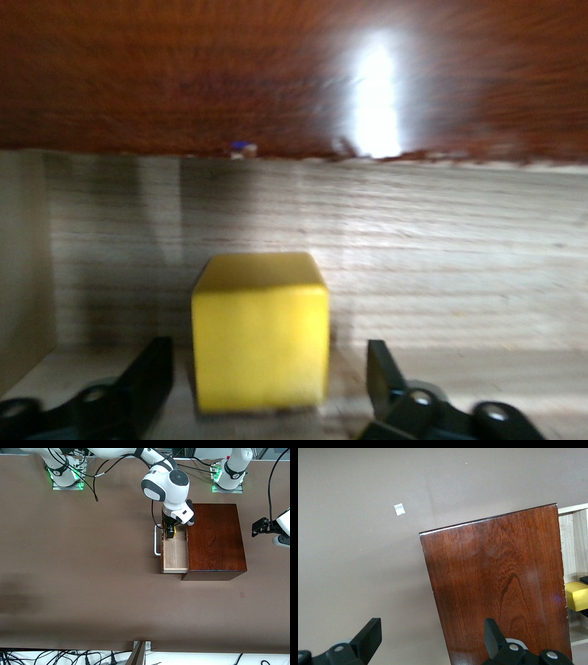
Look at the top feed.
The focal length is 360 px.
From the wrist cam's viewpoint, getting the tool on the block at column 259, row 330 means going up.
